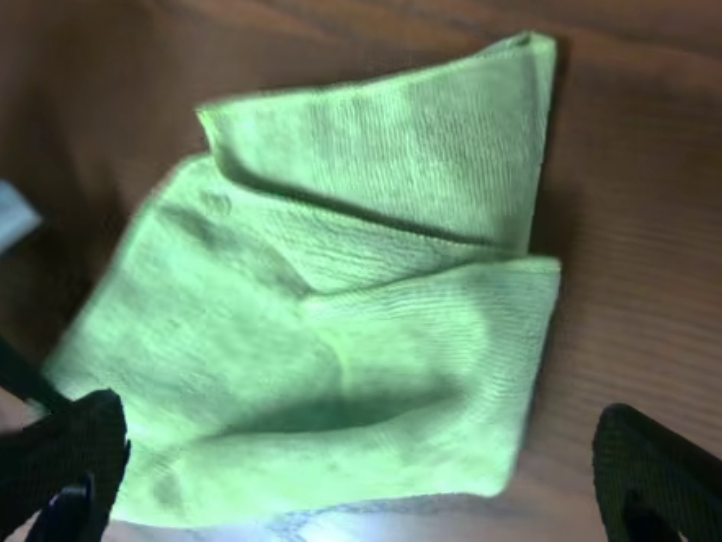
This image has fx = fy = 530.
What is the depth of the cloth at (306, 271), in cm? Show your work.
Real span ≈ 19.0 cm
Edges: (288, 92), (330, 503)
Span in the image = √((330 − 288)² + (503 − 92)²) = 413 px
Distance from the camera = focal length × real span / span in the image = 530 × 19.0 / 413 = 24.4 cm
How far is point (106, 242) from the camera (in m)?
0.277
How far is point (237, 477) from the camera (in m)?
0.252
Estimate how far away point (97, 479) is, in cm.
8.5
